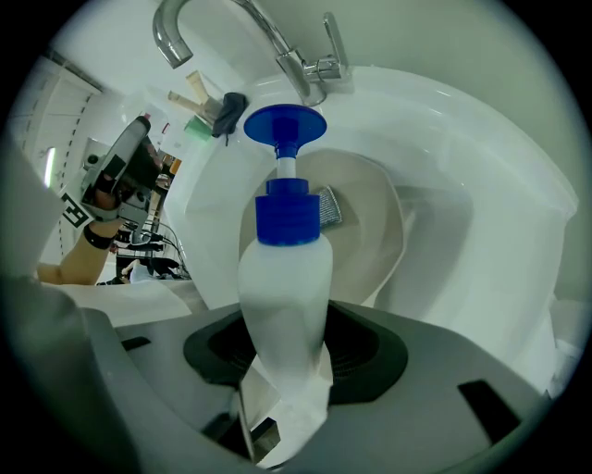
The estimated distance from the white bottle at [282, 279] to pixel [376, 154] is 0.233m.
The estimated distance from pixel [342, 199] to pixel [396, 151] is 0.145m.
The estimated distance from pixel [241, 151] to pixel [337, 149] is 0.339m.
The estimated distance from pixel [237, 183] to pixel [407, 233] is 0.488m.
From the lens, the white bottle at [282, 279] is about 0.055m away.
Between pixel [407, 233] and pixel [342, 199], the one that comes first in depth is pixel [407, 233].
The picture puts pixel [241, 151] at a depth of 0.411m.
